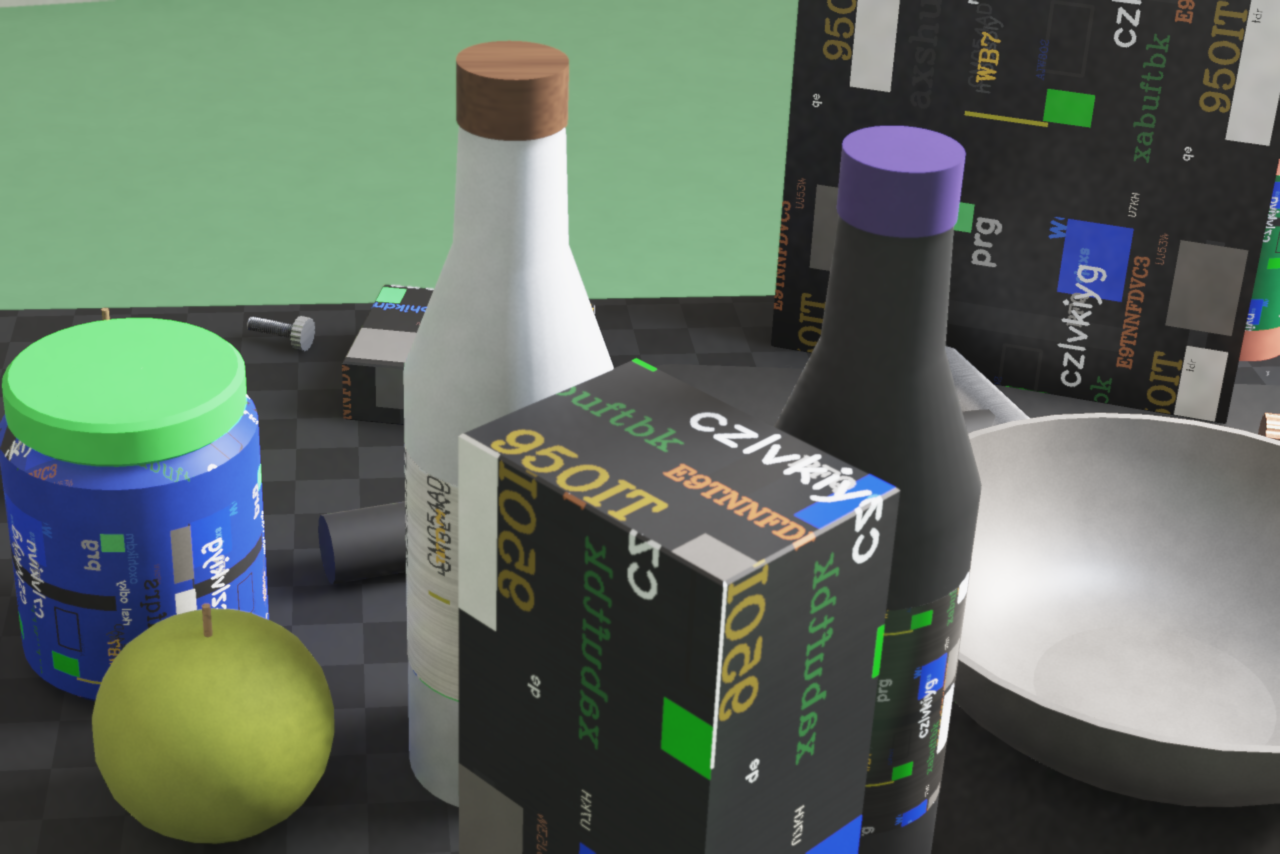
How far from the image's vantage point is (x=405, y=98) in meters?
3.525

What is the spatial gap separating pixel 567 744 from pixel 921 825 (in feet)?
0.420

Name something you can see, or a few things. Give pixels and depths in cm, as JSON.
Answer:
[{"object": "jar", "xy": [127, 489], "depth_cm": 64.8}]

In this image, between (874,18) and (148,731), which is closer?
(148,731)

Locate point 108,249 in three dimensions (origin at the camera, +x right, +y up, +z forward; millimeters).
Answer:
(-738, 246, 2976)

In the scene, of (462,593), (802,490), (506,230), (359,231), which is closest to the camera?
(802,490)

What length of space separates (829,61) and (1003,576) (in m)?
0.235

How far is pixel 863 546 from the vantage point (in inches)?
19.74

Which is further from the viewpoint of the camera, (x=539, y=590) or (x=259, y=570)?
(x=259, y=570)

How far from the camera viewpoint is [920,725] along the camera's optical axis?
0.581 meters

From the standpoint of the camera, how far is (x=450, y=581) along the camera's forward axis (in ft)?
2.029

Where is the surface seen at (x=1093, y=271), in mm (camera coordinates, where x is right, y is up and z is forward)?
(185, 63, 875)

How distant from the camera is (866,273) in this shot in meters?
0.527

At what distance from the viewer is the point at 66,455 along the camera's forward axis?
0.647 metres

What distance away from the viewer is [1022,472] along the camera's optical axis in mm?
769

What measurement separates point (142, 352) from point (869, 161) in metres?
0.274

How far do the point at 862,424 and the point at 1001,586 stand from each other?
23.1cm

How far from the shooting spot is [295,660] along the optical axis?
2.051 feet
